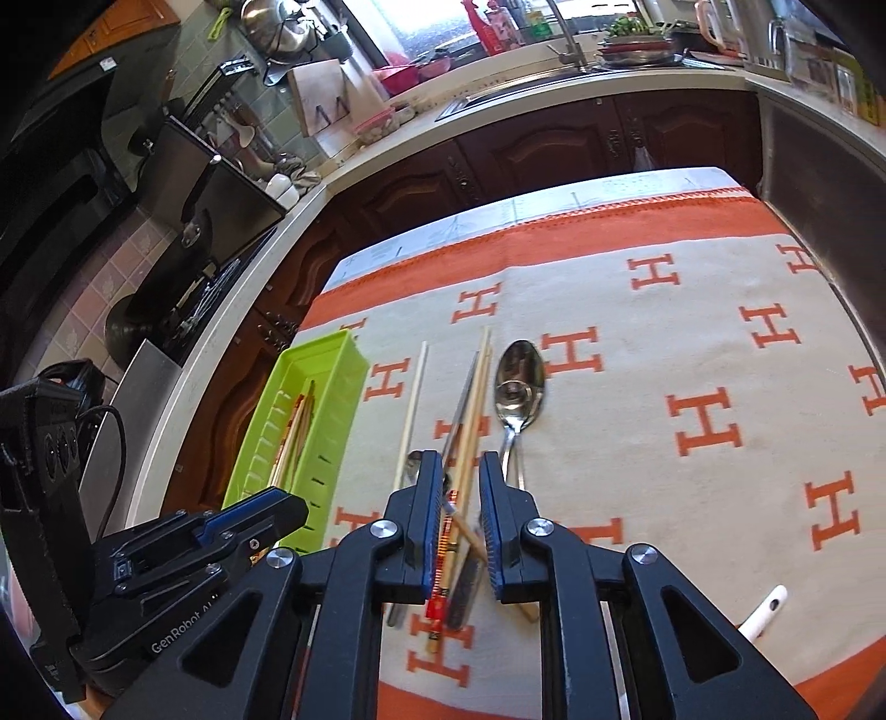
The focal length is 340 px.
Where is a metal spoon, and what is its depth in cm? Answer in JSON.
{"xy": [518, 393], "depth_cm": 23.7}
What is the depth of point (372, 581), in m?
0.062
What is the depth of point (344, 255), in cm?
79.6
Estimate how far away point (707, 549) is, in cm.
13.5
